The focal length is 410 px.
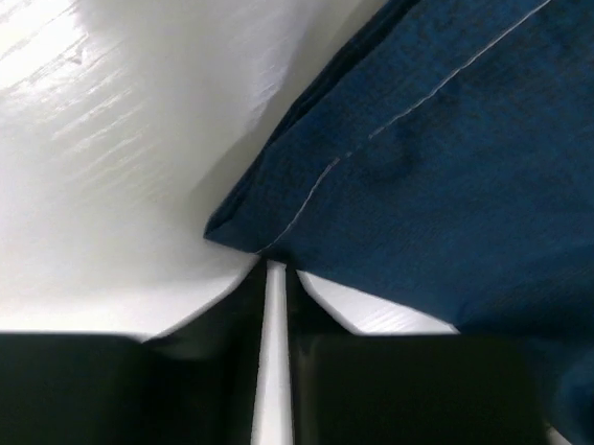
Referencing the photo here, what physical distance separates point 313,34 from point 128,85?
0.04 metres

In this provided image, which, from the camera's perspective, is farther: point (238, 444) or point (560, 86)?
point (560, 86)

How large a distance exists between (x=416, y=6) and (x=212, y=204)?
0.07 m

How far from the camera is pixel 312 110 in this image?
0.350ft

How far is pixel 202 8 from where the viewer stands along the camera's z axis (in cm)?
8.6

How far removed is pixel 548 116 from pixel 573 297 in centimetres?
10.5

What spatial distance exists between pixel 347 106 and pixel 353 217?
0.04m

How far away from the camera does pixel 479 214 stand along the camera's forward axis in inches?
5.76

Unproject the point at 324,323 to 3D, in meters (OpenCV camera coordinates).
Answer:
(0.006, 0.021, 0.087)

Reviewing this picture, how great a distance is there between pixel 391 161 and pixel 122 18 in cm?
7.8

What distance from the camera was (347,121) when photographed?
11.0cm

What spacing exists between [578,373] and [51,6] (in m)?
0.24

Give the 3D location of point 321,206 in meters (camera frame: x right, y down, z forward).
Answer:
(0.008, -0.005, 0.126)

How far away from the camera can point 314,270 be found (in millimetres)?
148

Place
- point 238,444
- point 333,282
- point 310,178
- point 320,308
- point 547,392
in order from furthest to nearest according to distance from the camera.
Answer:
point 547,392
point 333,282
point 310,178
point 320,308
point 238,444

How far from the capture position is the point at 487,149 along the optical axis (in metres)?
0.12

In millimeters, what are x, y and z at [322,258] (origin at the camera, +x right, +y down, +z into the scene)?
(9, 13, 144)

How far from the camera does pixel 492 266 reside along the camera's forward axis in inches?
6.75

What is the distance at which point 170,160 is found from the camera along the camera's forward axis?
10.9cm

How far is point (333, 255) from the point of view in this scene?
0.14 meters

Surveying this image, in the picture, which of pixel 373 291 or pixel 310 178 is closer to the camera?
pixel 310 178

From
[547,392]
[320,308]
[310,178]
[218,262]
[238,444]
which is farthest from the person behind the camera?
[547,392]
